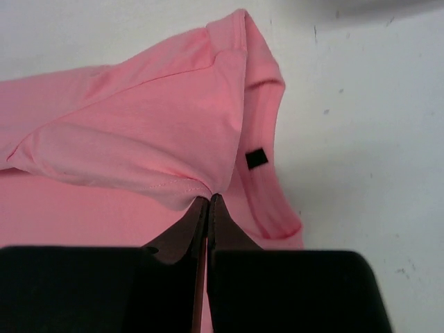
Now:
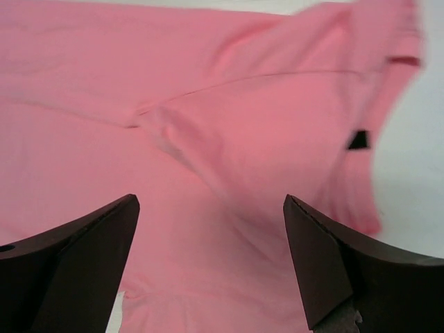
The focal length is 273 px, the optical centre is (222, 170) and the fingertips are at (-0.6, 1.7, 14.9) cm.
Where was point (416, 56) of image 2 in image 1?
[278, 78]
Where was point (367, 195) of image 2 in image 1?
[282, 199]
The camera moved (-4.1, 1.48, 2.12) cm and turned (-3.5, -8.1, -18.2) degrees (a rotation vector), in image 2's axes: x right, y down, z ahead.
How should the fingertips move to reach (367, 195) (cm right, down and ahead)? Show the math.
Same point in image 1: (282, 199)
Lens distortion: small
Corrected for the turn = (282, 199) rotated by (3.5, 8.1, 18.2) degrees = (313, 207)
Parallax in x = 313 − 367 = -54 px
Pixels from centre = 313 − 222 = 91 px
Depth = (focal length × move right − pixels from centre × move ahead) ÷ parallax = (273 × (-4.1) − 91 × 2.12) ÷ (-54) = (-1119.3 − 192.92) ÷ (-54) = -1312.22 ÷ (-54) = 24.3 cm
Right of the camera ≈ 13.1 cm
Down from the camera ≈ 2.2 cm
Offset = (right, down, depth) − fingertips = (13.1, 2.2, 24.3) − (-0.6, 1.7, 14.9) = (13.7, 0.5, 9.4) cm
Is that point where the fingertips would close? no
